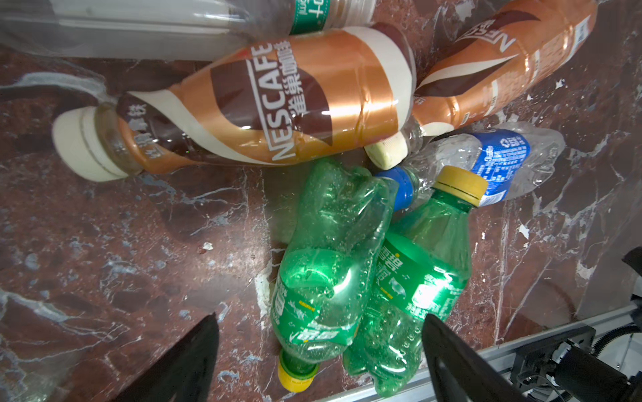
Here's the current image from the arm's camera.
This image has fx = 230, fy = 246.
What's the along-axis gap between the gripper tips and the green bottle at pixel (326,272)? Approximately 3.3 cm.
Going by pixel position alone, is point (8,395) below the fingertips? Yes.
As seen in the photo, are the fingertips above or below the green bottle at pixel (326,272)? Below.
